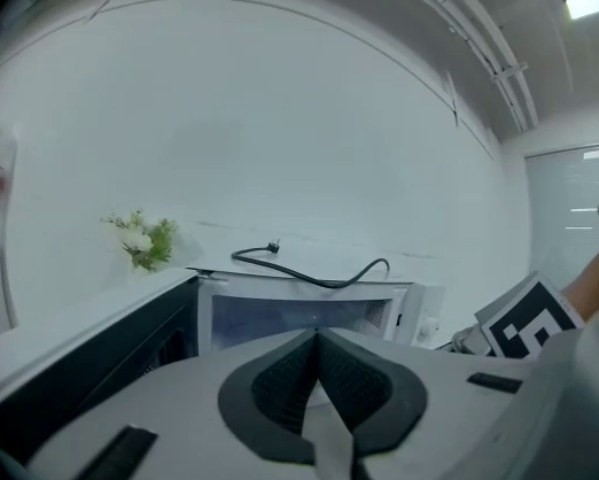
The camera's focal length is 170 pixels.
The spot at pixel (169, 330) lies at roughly 115 millimetres from the camera.
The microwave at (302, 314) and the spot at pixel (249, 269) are 354 millimetres apart.
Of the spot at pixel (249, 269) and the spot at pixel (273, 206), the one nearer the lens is the spot at pixel (249, 269).
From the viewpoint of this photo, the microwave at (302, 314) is 510 millimetres away.
